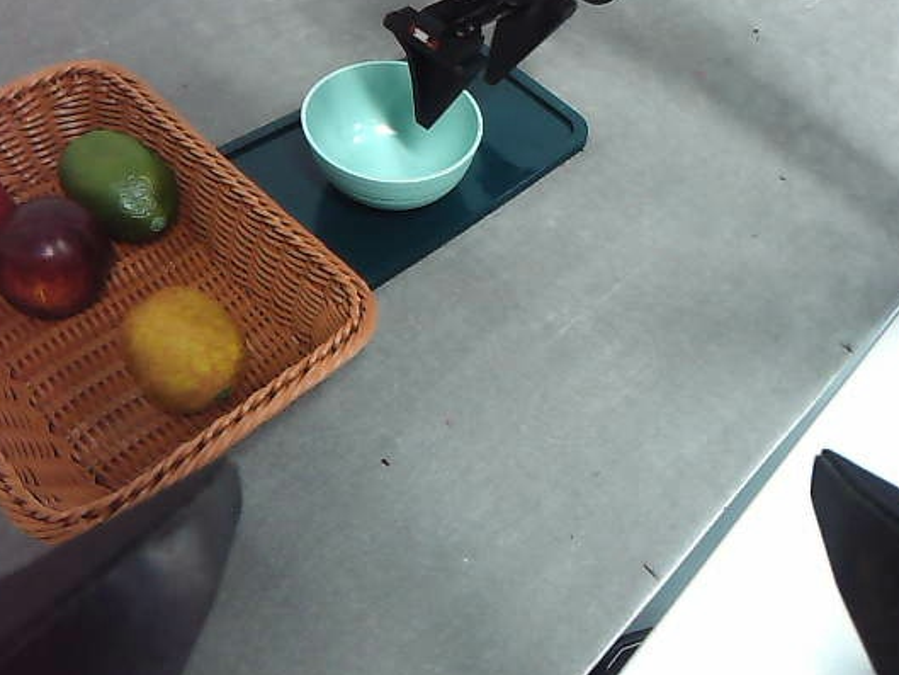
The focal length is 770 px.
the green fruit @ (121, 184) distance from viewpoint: 452 millimetres
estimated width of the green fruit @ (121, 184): 50 millimetres
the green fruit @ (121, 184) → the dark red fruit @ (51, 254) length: 59 millimetres
